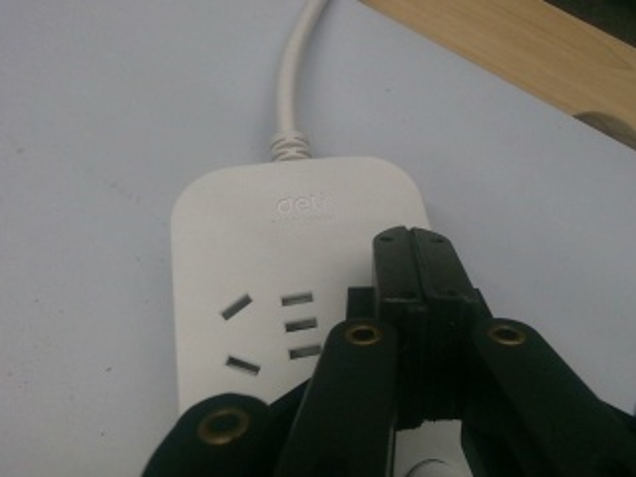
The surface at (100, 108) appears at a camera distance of 16.2 centimeters.
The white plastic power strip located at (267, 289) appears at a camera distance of 10.6 centimeters.
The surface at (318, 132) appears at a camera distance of 16.5 centimeters.
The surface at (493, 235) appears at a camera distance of 15.3 centimeters.
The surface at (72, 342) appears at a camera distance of 12.9 centimeters.
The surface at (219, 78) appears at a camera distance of 17.2 centimeters.
